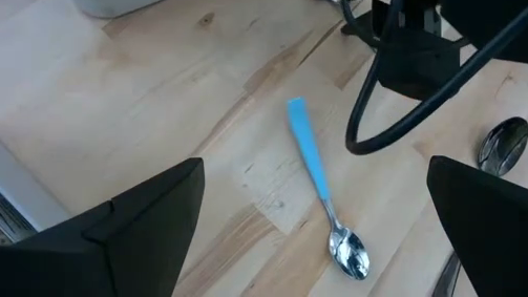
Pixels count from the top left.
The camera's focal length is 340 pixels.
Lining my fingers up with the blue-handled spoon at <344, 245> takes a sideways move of 37 mm to the right.
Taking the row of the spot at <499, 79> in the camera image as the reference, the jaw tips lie below it.
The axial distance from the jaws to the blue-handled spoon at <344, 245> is 128 mm.
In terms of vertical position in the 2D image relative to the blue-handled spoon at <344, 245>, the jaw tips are further up.
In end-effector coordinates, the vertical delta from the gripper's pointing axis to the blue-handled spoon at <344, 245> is 143 mm down.
